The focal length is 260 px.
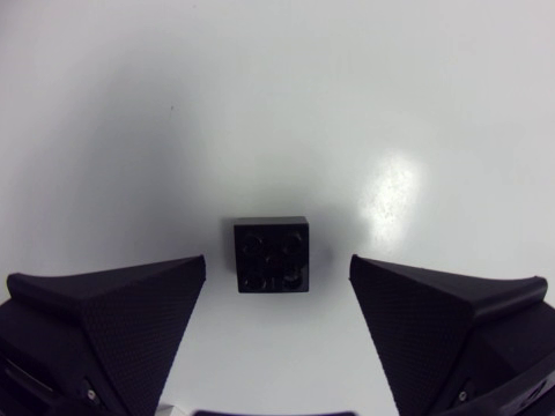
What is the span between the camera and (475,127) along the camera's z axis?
120 mm

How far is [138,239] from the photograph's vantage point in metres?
0.13

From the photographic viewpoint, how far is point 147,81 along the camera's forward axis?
120 millimetres

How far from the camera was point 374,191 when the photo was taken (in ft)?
0.41

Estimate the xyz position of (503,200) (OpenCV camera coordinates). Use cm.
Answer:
(14.8, -0.3, 12.5)

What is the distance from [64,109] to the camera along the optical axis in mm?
121

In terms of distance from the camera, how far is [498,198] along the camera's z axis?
0.411 feet

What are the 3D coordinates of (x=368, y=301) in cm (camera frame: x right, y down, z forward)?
(3.5, 3.6, 9.3)

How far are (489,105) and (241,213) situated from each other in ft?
0.55

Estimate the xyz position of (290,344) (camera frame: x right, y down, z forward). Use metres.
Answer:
(0.007, 0.079, 0.138)

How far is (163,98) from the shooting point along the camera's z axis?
0.12 metres

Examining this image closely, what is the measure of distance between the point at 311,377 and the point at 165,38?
0.22 m

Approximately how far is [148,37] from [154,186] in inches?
3.50

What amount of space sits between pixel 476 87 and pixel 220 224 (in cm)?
17.5

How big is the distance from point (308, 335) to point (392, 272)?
3.25 inches

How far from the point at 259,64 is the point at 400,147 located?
3.31 inches

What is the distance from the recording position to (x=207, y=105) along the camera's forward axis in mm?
122

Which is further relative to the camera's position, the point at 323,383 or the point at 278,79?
the point at 323,383

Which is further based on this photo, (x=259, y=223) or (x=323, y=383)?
(x=323, y=383)

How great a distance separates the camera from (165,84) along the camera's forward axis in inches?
4.73

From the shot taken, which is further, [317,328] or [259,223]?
[317,328]
